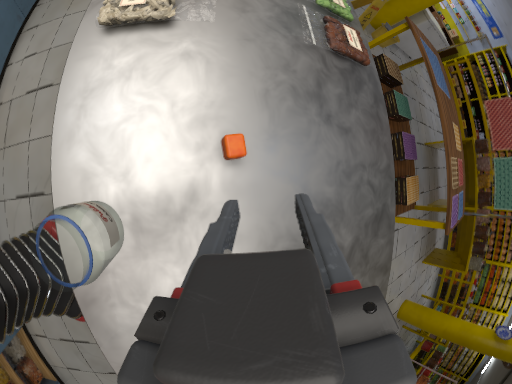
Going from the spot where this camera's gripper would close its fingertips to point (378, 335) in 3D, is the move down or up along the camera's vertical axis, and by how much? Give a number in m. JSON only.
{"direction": "down", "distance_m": 0.027}

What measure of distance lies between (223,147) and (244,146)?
2.8 cm

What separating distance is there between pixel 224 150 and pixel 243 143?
0.03 meters

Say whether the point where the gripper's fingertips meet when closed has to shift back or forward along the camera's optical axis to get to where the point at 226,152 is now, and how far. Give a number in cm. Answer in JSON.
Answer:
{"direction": "forward", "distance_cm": 8.2}

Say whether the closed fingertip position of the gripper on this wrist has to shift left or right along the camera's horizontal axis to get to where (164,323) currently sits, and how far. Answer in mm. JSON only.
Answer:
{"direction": "left", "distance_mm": 38}

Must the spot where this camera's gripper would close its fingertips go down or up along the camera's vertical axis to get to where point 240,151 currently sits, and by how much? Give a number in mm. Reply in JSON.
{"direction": "up", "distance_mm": 63}

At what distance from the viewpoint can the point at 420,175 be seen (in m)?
2.12

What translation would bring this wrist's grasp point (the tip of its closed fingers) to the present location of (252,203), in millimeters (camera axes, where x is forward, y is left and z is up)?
(121, 14, -5)

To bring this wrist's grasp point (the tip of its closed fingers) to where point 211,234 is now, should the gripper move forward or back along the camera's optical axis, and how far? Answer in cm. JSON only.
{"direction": "back", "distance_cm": 5.0}

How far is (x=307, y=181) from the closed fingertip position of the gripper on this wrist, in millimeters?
176

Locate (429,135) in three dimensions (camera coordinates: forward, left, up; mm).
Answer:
(2334, -2832, 922)

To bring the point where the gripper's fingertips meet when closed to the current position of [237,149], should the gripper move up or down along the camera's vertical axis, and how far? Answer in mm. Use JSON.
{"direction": "up", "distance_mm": 66}

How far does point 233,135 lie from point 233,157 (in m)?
0.03

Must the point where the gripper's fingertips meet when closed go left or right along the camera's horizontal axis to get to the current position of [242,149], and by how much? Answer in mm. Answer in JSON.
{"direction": "left", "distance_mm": 27}

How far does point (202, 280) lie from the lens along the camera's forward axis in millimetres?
41

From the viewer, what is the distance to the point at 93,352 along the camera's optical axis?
30.08 inches

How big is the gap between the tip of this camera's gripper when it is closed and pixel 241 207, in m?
0.12

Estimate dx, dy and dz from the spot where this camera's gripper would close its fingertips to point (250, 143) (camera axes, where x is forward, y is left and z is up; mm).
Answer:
(118, 17, 82)

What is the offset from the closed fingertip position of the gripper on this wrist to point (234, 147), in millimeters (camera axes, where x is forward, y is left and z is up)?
(82, 36, 68)

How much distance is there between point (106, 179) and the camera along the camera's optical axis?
211 mm
